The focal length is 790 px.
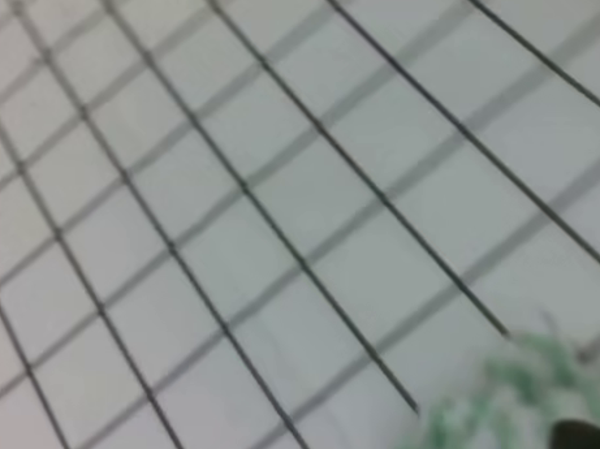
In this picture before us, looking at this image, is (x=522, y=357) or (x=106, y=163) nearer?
(x=522, y=357)

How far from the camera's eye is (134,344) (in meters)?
0.306

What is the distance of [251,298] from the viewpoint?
295mm

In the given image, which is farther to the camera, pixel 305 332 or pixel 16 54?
pixel 16 54

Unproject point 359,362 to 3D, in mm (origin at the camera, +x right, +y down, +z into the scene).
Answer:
(21, 48, 273)

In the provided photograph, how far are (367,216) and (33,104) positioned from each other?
0.170 metres

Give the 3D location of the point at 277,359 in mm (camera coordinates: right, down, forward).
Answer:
(-8, 49, 283)

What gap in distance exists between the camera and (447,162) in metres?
0.297

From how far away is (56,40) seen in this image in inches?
15.12

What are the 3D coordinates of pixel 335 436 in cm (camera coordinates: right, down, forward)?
(1.2, 7.2, 26.5)

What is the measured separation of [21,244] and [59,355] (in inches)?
2.20

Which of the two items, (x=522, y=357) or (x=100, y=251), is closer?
(x=522, y=357)

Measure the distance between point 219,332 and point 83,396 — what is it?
0.198 ft

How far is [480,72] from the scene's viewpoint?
309mm

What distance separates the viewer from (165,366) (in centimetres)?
29.7

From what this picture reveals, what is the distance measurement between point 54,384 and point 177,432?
60 millimetres

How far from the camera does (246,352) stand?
0.946ft

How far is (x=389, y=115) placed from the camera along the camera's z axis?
0.314m

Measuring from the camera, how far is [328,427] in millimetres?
267

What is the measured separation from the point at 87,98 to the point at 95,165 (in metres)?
0.036
